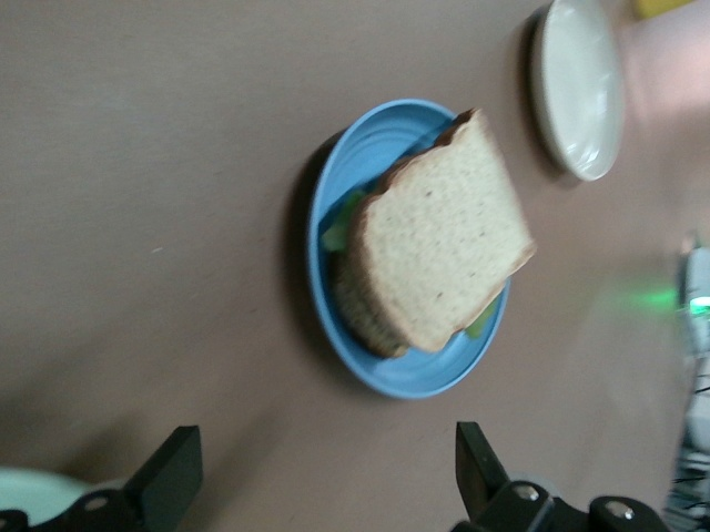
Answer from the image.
Approach-axis distance from fingertips to the bread slice at pixel (x=437, y=241), please. A rough figure will do. Don't use digits.
Answer:
One hundred two millimetres
Hey, is the blue plate at pixel (x=401, y=128) within 300 millimetres of your fingertips right now? Return a boolean.
Answer:
True
Tell me the sideways offset of the bread slice at pixel (x=437, y=241) relative to the end effector. A rough figure will do. Don't use digits.
Answer:
Right fifty-eight millimetres
Up or down in the image to point at the bread slice at pixel (x=437, y=241)?
Answer:
Up
